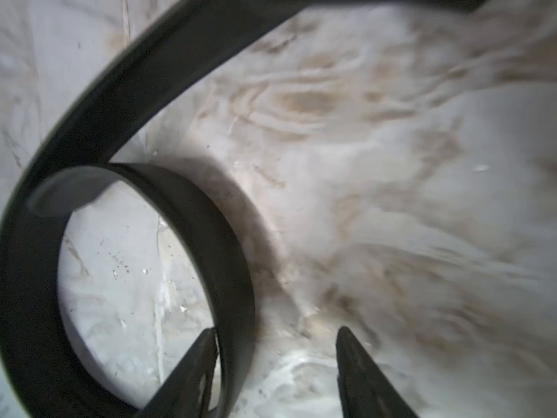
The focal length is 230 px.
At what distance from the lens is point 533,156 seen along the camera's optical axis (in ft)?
0.279

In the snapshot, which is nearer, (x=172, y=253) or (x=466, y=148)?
(x=466, y=148)

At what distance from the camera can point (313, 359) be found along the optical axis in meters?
0.118

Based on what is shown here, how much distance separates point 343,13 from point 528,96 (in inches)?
2.94

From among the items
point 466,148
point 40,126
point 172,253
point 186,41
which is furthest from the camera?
point 40,126

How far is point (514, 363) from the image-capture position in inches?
3.67

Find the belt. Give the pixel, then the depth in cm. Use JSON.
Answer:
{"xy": [229, 253], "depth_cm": 11.6}

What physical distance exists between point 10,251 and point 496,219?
0.853 feet

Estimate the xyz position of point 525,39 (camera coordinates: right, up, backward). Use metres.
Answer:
(0.087, 0.055, -0.082)

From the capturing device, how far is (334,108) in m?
0.103

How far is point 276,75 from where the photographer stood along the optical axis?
0.109 metres

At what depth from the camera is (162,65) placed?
11.8 centimetres

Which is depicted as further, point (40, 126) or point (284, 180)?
point (40, 126)

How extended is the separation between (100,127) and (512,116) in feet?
0.633

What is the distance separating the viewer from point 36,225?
0.149m

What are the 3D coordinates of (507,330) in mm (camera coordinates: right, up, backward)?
(90, -44, -93)

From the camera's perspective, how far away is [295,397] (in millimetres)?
123

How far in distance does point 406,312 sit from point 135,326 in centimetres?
16.0
